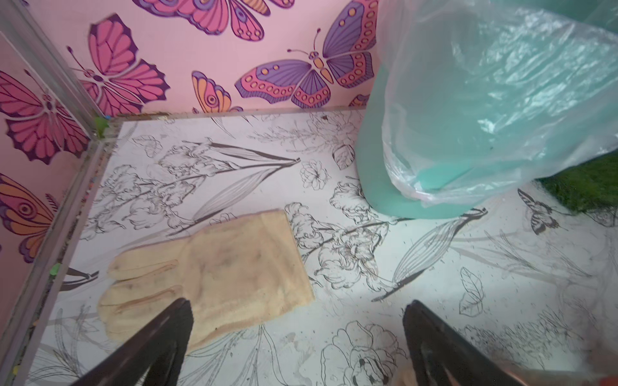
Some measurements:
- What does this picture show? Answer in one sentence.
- A robot gripper's dark fingertips reach over a white surface with a floral line pattern, where a flat beige fabric item lies near a teal bin with a translucent plastic liner, in front of a pink butterfly-print backdrop.
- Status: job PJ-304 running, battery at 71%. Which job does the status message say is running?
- PJ-304
- I want to know how far point (65, 68) is from the camera.
- Roughly 374 millimeters from the viewpoint.
- Do you think point (193, 114) or point (212, 239) is closer to the camera?
- Pretty sure it's point (212, 239).
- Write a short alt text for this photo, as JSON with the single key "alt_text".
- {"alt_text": "Beige fabric item and a lined teal bin on a floral-patterned surface, with pink butterfly print behind"}
- camera distance: point (192, 175) less than the beige glove at (214, 273)? Yes or no?
- no
